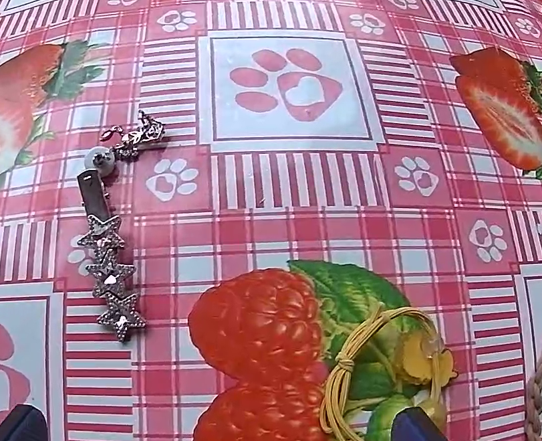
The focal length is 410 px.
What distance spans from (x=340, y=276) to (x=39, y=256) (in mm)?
114

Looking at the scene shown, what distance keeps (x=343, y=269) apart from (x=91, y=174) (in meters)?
0.099

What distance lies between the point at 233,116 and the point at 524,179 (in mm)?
141

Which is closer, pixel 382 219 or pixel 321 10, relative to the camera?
pixel 382 219

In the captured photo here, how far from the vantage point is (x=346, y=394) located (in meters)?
0.123

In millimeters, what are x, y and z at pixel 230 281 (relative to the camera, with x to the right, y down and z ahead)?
(-14, 21, 144)

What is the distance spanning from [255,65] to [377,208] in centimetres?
8.5

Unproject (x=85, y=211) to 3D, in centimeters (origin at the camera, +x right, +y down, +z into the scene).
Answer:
(-7.1, -0.5, 14.9)

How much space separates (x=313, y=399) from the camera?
130mm

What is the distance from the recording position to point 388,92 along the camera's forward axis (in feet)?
0.606

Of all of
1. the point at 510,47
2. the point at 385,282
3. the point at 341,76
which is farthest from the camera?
the point at 510,47

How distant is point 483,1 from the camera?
23.2 centimetres

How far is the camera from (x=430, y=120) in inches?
7.12

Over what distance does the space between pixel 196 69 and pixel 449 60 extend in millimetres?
134

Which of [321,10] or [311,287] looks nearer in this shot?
[311,287]

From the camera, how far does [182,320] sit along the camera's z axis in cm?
13.7

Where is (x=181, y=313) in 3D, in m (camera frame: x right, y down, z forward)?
(-0.031, 0.032, 0.138)

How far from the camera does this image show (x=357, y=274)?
0.149m

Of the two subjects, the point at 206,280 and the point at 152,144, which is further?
the point at 152,144

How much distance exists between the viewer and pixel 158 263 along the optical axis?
14.4cm

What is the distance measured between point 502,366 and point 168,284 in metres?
0.135

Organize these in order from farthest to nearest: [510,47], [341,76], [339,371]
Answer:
[510,47]
[341,76]
[339,371]

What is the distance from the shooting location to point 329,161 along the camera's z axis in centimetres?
16.6
